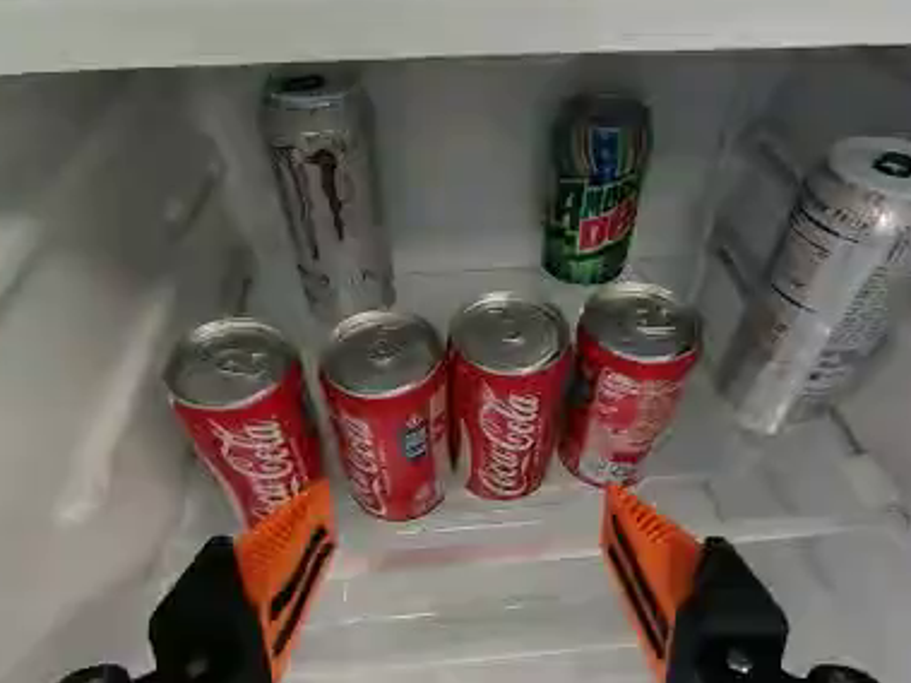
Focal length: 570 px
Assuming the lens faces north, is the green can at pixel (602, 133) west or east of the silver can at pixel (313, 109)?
east
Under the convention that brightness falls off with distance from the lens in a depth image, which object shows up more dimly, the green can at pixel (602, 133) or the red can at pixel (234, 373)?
the green can
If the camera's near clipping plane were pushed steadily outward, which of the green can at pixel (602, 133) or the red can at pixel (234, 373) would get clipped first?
the red can
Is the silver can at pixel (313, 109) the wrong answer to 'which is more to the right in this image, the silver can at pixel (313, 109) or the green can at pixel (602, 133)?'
yes
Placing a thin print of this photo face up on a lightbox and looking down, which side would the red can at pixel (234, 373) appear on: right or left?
left
